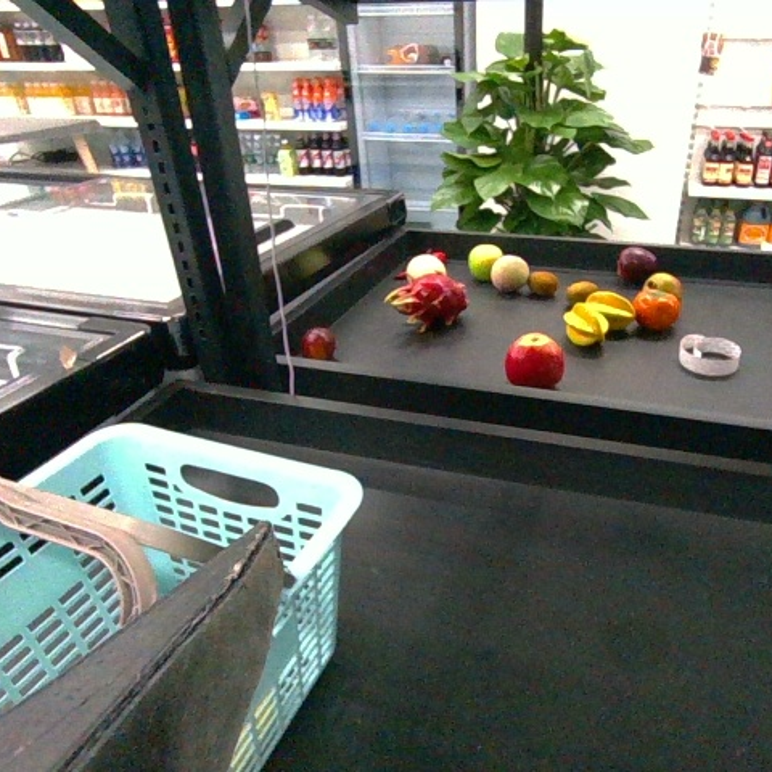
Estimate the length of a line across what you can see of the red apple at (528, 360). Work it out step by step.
Actual size ≈ 8.9 cm
Edges: (505, 360), (563, 360)
Size in pixels = 563 − 505 = 58 px
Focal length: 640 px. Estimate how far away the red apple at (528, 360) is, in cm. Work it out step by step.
Depth = focal length × actual size / size in pixels = 640 × 8.9 / 58 = 98.2 cm
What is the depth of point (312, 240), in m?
1.268
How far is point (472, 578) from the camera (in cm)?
66.4
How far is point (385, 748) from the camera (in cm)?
51.0
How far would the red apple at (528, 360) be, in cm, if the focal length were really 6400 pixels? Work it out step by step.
Depth = focal length × actual size / size in pixels = 6400 × 8.9 / 58 = 982.1 cm
